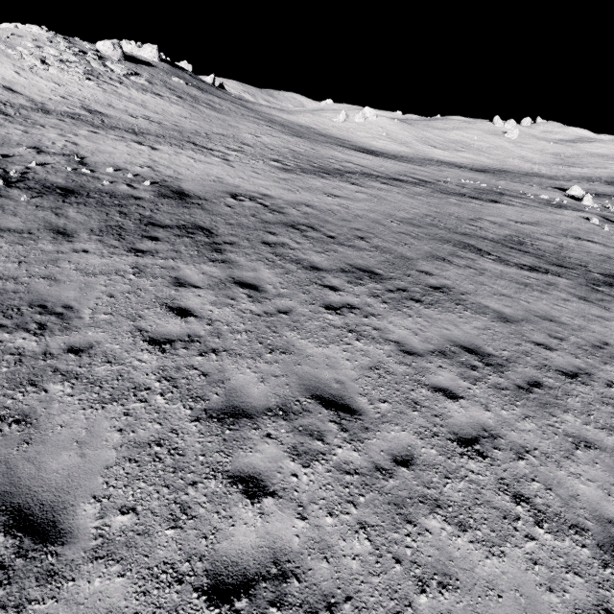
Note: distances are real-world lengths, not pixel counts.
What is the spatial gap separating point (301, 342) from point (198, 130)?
2929 centimetres

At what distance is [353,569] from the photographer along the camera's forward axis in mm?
3494

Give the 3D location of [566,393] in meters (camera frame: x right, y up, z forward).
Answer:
(5.64, -1.89, 6.68)

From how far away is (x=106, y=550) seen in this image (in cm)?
328

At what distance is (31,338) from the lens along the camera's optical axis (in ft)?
18.1

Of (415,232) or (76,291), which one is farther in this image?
(415,232)

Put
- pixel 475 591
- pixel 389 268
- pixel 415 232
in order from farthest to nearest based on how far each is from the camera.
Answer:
pixel 415 232, pixel 389 268, pixel 475 591

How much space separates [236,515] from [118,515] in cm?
134

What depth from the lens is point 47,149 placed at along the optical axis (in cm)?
1603

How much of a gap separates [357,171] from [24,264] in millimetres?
24755

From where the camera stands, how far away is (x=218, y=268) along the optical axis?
345 inches

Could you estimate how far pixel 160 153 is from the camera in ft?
64.8

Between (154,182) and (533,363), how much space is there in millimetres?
16259

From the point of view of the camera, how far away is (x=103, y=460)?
401cm

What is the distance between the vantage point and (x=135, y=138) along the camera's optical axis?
71.3ft

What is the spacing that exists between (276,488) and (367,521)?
4.06ft

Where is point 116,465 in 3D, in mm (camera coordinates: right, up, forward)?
(-2474, -2063, 3988)

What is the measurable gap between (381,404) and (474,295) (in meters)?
6.40

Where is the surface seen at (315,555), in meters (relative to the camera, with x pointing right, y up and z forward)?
(0.09, -2.87, 3.54)

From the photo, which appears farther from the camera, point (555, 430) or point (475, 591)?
point (555, 430)

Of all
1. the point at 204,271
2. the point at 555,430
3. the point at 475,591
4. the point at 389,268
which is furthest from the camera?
the point at 389,268

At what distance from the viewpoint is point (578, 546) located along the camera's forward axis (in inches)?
161
